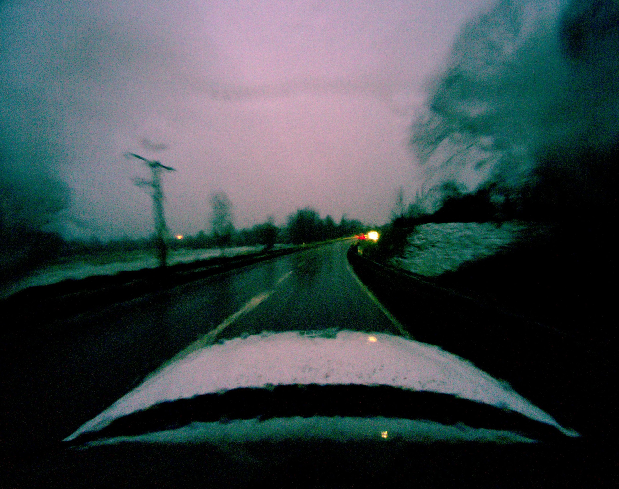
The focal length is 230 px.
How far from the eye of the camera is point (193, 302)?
5.97 meters

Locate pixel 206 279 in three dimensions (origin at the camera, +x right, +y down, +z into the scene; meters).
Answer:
(-4.85, 1.60, 10.43)

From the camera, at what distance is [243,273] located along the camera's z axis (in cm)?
1691

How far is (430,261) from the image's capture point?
70.9ft

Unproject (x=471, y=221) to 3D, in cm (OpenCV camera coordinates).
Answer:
(1605, -218, 2361)

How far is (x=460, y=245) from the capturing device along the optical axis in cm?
2179

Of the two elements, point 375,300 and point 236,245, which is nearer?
point 375,300

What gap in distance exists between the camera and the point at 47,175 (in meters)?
8.63

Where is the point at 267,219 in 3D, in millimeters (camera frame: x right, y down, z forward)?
(-7370, -3755, 36722)

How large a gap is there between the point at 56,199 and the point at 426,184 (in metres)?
15.3

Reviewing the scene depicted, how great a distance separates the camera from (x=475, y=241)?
70.4ft

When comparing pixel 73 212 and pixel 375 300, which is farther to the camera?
pixel 73 212

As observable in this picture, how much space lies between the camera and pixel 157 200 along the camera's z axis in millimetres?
19341

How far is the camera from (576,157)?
21.2 feet

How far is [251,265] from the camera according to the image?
16.5 metres

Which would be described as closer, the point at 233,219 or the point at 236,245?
the point at 236,245

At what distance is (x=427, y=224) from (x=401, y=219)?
2499cm

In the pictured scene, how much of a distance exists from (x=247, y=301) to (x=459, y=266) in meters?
16.0

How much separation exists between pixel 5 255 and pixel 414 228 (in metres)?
29.3

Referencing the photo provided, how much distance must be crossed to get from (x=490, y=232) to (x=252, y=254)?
851 inches

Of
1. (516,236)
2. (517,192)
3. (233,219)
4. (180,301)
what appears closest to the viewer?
(180,301)

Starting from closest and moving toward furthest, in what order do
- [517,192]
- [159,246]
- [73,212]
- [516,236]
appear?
[516,236] → [517,192] → [73,212] → [159,246]

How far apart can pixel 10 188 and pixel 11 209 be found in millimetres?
1617
